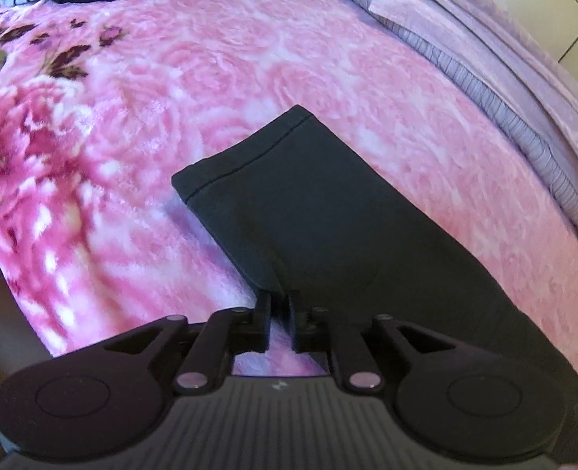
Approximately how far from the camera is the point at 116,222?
6.28 inches

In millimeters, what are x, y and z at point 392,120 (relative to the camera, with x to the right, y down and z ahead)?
(138, -152, 360)

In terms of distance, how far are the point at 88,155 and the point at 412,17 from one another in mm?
720

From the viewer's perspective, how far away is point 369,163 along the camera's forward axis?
29.3 cm

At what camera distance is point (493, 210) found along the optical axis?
376mm

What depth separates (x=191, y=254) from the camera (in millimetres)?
172

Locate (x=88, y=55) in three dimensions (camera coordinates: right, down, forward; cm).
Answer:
(-20.4, -18.5, 21.4)

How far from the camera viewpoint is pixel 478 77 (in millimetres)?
522

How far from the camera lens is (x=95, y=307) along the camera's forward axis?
0.133m

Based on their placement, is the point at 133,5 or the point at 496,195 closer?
the point at 133,5

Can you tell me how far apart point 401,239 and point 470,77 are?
596mm

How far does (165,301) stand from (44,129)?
0.545ft

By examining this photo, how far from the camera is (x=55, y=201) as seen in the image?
14.5cm

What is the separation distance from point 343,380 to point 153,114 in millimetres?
232

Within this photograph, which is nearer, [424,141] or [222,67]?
[222,67]

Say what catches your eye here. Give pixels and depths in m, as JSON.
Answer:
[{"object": "pink floral blanket", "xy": [129, 140], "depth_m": 0.190}, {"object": "dark pants", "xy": [320, 219], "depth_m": 0.203}]

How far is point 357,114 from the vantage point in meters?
0.332

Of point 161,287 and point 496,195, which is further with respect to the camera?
point 496,195
